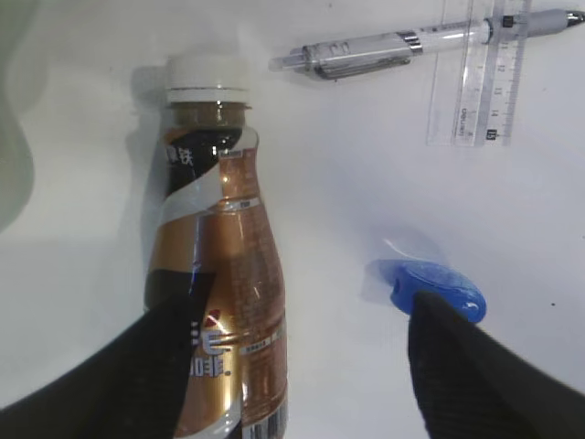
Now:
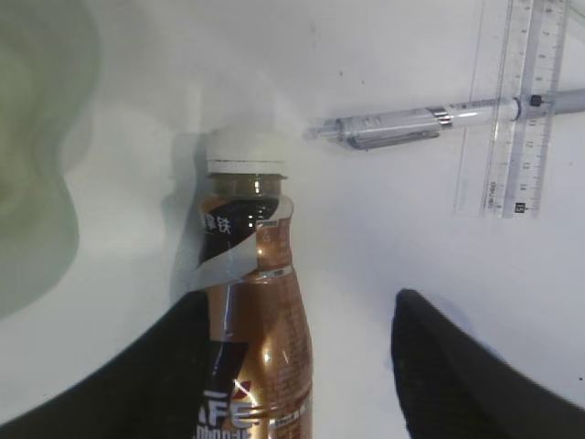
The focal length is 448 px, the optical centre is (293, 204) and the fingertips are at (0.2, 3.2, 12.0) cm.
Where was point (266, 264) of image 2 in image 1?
[232, 195]
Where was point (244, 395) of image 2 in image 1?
[213, 323]
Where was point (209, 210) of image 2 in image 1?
[170, 142]
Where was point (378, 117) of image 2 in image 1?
[346, 43]
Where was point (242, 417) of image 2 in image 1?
[214, 344]
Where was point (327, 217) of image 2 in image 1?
[296, 151]
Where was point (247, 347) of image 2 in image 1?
[214, 277]
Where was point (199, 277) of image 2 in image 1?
[165, 211]
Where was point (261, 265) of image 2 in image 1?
[227, 196]
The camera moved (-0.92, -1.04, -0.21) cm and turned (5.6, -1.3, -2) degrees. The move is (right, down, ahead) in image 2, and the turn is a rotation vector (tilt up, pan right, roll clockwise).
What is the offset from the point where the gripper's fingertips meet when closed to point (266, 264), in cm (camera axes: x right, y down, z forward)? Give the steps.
Same point in image 1: (232, 195)
Lens distortion: small
Corrected for the turn = (232, 195) rotated by (-5.6, 1.3, 2) degrees = (242, 237)
Parallax in y = 237 - 264 = -27 px
Pixels from centre = 237 - 204 = 33 px
Depth = (focal length × move down - pixels from centre × move ahead) / parallax = (448 × (-1.04) - 33 × (-0.21)) / (-27) = (-465.92 - (-6.93)) / (-27) = -458.99 / (-27) = 17.0 cm
Right of the camera = (x - centre x) × depth / focal length = (266 - 293) × 17.0 / 448 = -1.0 cm
Down from the camera = (y - centre y) × depth / focal length = (264 - 204) × 17.0 / 448 = 2.3 cm
Offset = (right, down, depth) - fingertips = (-1.0, 2.3, 17.0) - (0.2, 3.2, 12.0) = (-1.2, -0.9, 5.0) cm
Would the fingertips close on that exact spot? no
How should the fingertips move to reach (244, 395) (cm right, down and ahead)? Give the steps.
Same point in image 1: (213, 323)
Lens distortion: small
Corrected for the turn = (213, 323) rotated by (-5.6, 1.3, 2) degrees = (216, 368)
Parallax in x = 216 - 244 = -28 px
Pixels from centre = 216 - 293 = -77 px
Depth = (focal length × move right - pixels from centre × move ahead) / parallax = (448 × (-0.92) - (-77) × (-0.21)) / (-28) = (-412.16 - 16.17) / (-28) = -428.33 / (-28) = 15.3 cm
Right of the camera = (x - centre x) × depth / focal length = (244 - 293) × 15.3 / 448 = -1.7 cm
Down from the camera = (y - centre y) × depth / focal length = (395 - 204) × 15.3 / 448 = 6.5 cm
Offset = (right, down, depth) - fingertips = (-1.7, 6.5, 15.3) - (0.2, 3.2, 12.0) = (-1.9, 3.3, 3.3) cm
Would the fingertips close on that exact spot? no
